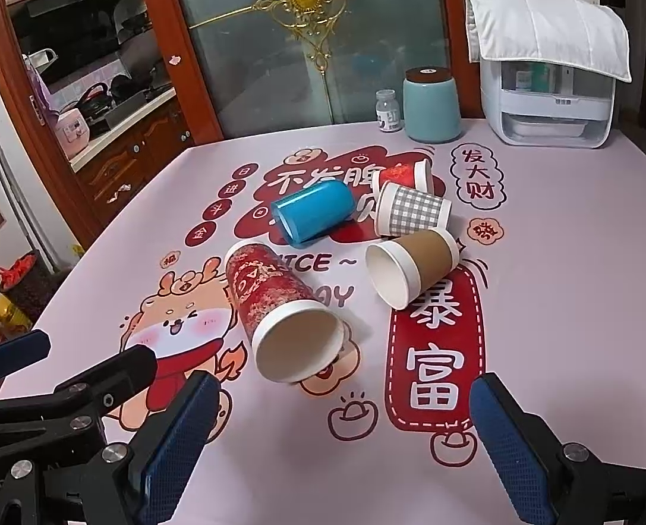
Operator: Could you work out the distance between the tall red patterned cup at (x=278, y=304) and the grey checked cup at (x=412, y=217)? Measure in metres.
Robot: 0.202
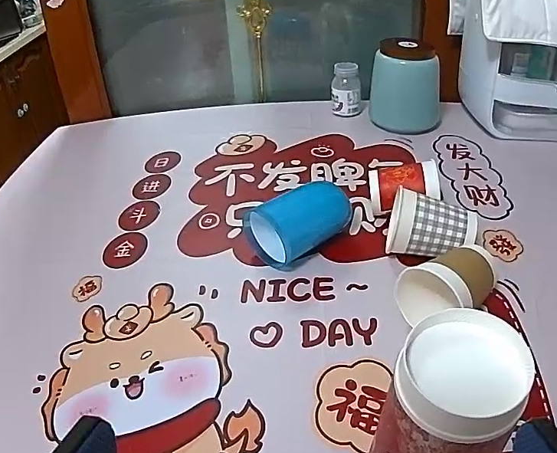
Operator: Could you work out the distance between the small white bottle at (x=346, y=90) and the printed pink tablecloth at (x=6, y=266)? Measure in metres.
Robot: 0.581
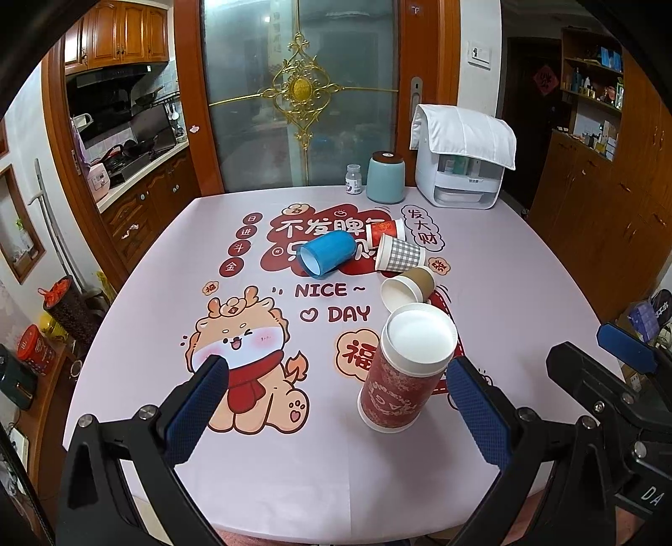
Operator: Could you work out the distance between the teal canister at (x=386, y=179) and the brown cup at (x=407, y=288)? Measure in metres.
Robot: 0.401
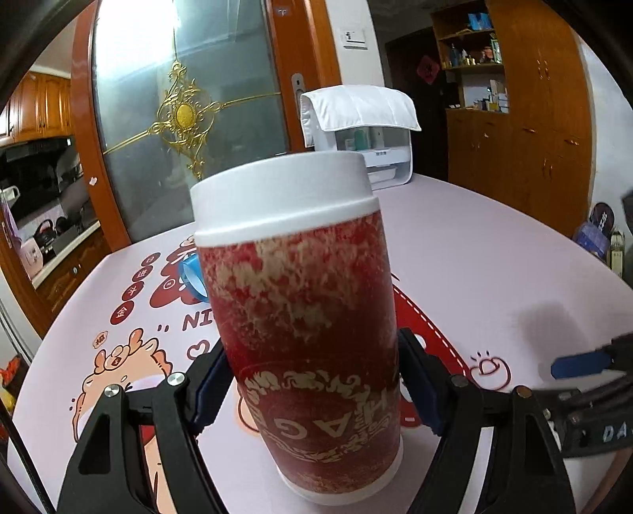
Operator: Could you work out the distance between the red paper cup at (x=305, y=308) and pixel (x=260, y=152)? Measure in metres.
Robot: 0.738
